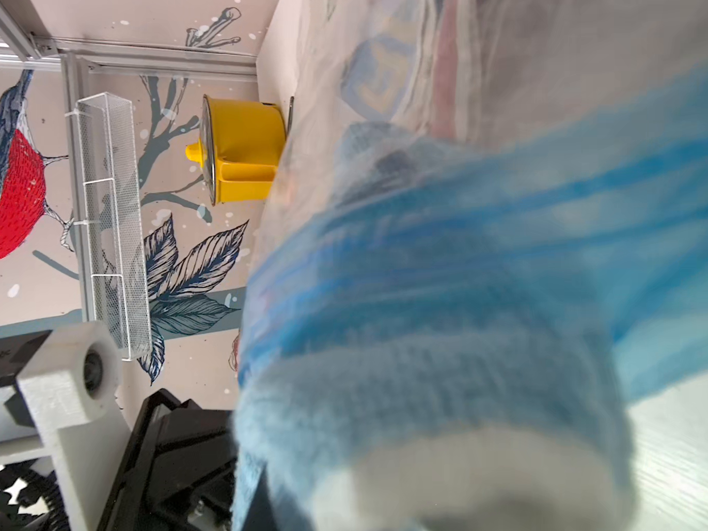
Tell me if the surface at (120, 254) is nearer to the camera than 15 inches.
no
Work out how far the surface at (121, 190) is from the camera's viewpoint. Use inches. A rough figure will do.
about 24 inches
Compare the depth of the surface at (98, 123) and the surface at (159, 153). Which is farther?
the surface at (159, 153)
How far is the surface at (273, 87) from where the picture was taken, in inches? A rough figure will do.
about 24 inches
